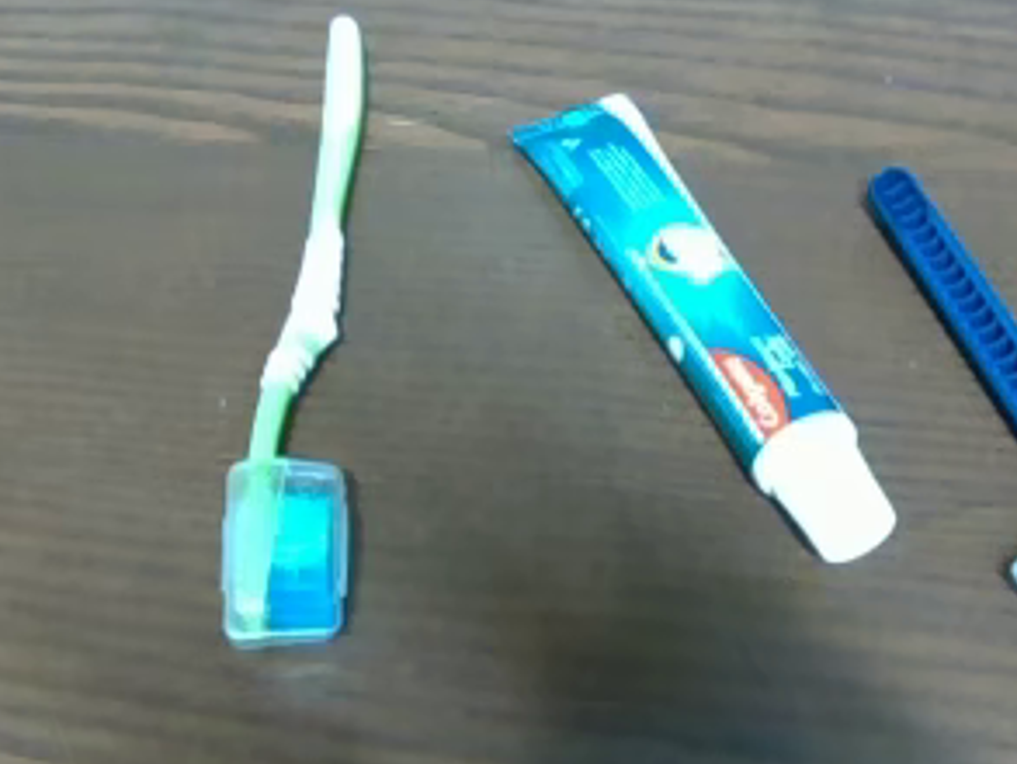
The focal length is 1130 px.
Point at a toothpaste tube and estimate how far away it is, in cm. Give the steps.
Position in the image: (598, 154)
Opposite edges: (670, 356), (757, 294)
Size in the image = √((757 − 670)² + (356 − 294)²) = 107 px
Real size ≈ 2.3 cm
Depth = focal length × real size ÷ size in the image = 1130 × 2.3 ÷ 107 = 24.3 cm
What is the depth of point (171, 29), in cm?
32.9
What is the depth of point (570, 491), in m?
0.236
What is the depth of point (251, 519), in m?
0.215
